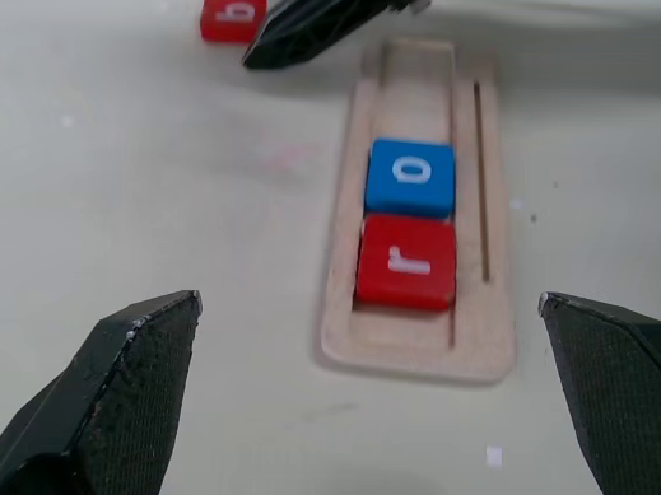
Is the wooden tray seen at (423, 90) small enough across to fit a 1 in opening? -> no
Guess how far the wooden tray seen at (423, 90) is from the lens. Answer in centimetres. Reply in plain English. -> From the lens, the wooden tray seen at (423, 90) is about 21.1 cm away.
